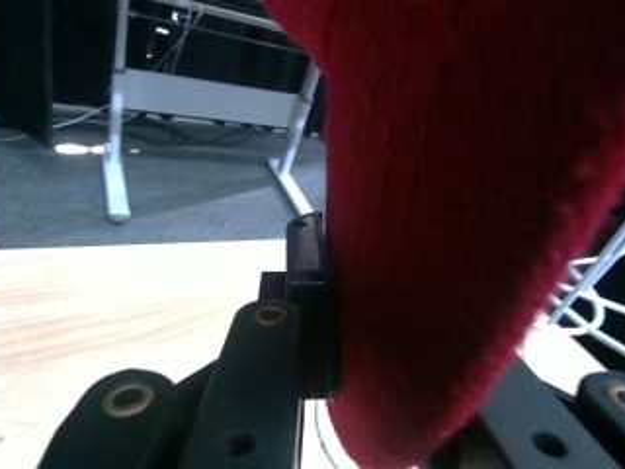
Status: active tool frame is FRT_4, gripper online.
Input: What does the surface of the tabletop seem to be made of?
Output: It looks like pale wood or a wood-grain laminate.
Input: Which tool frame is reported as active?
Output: The active tool frame is FRT_4.
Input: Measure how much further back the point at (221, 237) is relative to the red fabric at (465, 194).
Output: ~4.8 ft
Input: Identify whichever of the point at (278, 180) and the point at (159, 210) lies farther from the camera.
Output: the point at (278, 180)
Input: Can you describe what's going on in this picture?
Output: A fuzzy red object fills much of the view, right up close to a black gripper above a pale wood-grain table. Behind the table are a grey carpeted floor, a metal frame with splayed feet, some loose cables and a dark backdrop.
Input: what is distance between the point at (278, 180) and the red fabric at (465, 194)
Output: ~6.4 ft
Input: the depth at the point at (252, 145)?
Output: ~7.2 ft
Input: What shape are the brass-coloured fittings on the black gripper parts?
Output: Round, like rings
